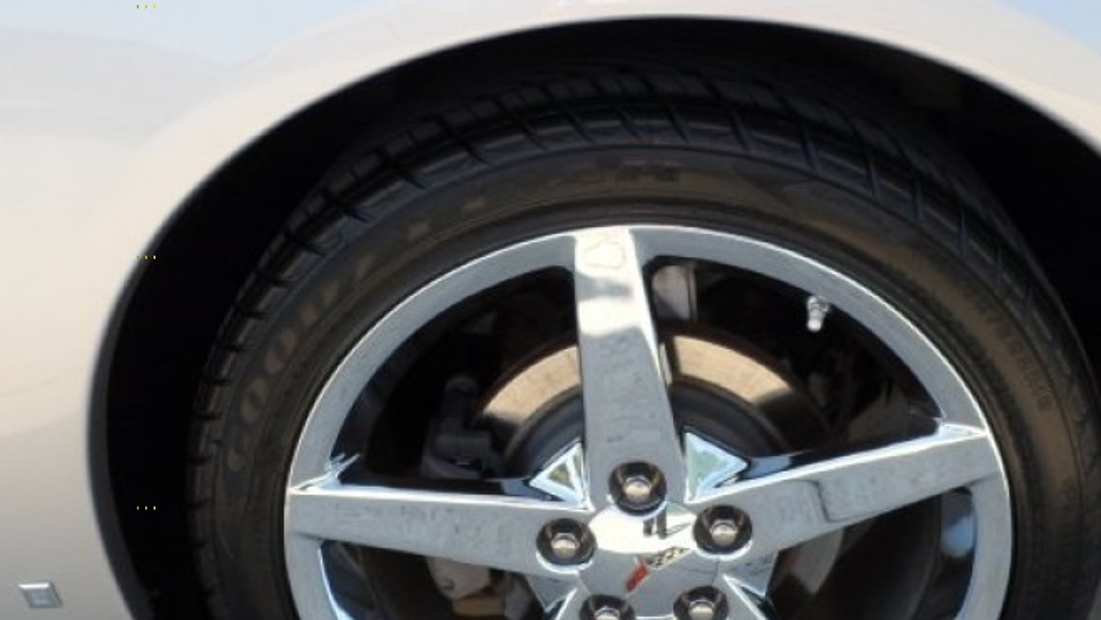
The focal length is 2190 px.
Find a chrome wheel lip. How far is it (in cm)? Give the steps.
Location: (577, 500)
Endpoints: (289, 562), (1003, 592)
Size in pixels = sqrt((1003 - 289)^2 + (592 - 562)^2) = 715 px
Physical size: about 52.3 cm
Depth = focal length * physical size / size in pixels = 2190 * 52.3 / 715 = 160.2 cm
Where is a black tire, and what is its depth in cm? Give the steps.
Location: (659, 177)
Endpoints: (214, 368), (1096, 403)
Size in pixels = sqrt((1096 - 214)^2 + (403 - 368)^2) = 883 px
Physical size: about 59.2 cm
Depth = focal length * physical size / size in pixels = 2190 * 59.2 / 883 = 146.8 cm
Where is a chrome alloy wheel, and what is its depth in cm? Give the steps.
Location: (649, 547)
Endpoints: (284, 557), (1008, 537)
Size in pixels = sqrt((1008 - 284)^2 + (557 - 537)^2) = 724 px
Physical size: about 52.3 cm
Depth = focal length * physical size / size in pixels = 2190 * 52.3 / 724 = 158.2 cm
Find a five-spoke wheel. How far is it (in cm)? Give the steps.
Location: (649, 508)
Endpoints: (211, 482), (1100, 537)
Size in pixels = sqrt((1100 - 211)^2 + (537 - 482)^2) = 891 px
Physical size: about 64.7 cm
Depth = focal length * physical size / size in pixels = 2190 * 64.7 / 891 = 159.0 cm
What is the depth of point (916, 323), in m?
1.462
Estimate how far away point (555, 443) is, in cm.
159.8
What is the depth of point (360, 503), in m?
1.534
